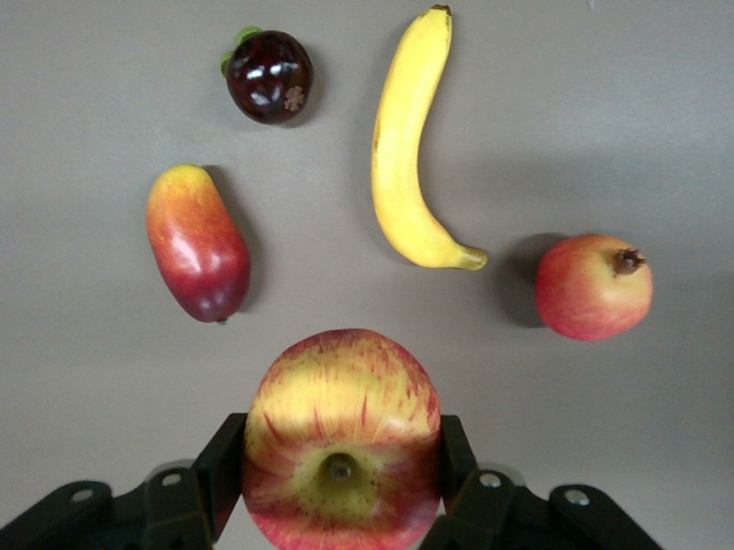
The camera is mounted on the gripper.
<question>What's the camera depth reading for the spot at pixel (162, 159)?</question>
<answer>35.8 cm.</answer>
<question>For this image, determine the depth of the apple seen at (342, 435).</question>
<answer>12.8 cm.</answer>
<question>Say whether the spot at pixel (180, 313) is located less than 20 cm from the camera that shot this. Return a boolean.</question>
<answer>False</answer>
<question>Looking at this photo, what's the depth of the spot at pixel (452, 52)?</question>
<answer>32.9 cm.</answer>
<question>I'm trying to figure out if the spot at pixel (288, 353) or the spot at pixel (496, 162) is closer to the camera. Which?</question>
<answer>The spot at pixel (288, 353).</answer>
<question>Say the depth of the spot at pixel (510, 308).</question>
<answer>37.6 cm.</answer>
